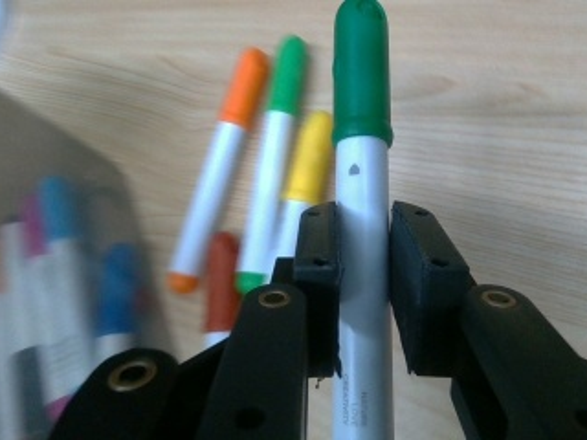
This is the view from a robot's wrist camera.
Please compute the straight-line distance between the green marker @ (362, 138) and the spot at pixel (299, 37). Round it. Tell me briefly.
It comes to 14 cm.
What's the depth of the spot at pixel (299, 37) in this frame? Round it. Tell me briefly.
Roughly 21 cm from the viewpoint.
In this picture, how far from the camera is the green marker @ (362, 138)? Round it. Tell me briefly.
Close to 10 cm.
